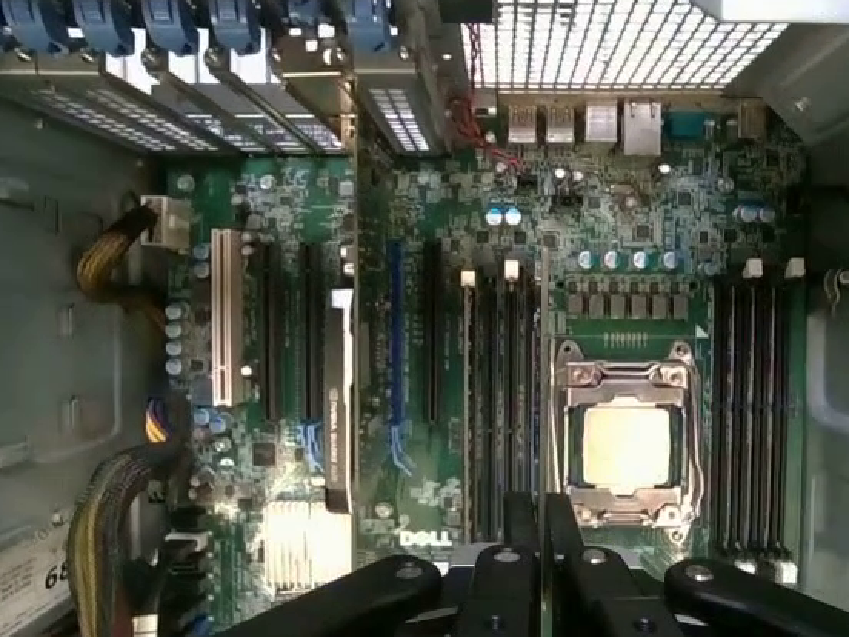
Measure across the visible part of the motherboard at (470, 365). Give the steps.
True size ~ 30.8 cm
Edges: (190, 396), (801, 329)
Apparent size = sqrt((801 - 190)**2 + (396 - 329)**2) = 615 px
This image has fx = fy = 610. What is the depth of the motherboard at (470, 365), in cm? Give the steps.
Distance from the camera = focal length * true size / apparent size = 610 * 30.8 / 615 = 30.5 cm
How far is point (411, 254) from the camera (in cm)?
30.4
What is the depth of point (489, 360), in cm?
30.0
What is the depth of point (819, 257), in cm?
29.0
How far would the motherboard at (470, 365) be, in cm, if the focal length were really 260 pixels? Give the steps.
Distance from the camera = focal length * true size / apparent size = 260 * 30.8 / 615 = 13.0 cm
